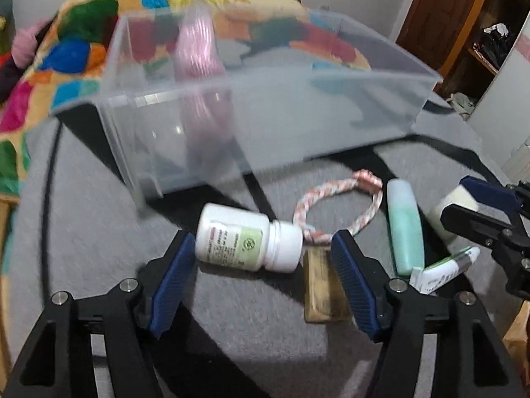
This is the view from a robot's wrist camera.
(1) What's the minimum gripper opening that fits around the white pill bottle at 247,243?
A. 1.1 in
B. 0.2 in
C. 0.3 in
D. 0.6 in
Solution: A.
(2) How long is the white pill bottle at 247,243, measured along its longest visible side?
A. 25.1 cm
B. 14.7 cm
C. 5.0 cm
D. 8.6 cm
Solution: C.
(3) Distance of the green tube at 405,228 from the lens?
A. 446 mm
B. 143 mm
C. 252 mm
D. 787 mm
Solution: B.
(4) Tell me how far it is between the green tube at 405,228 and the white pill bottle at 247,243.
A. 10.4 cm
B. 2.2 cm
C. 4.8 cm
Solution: A.
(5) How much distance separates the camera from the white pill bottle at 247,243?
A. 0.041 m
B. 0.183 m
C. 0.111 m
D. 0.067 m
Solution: C.
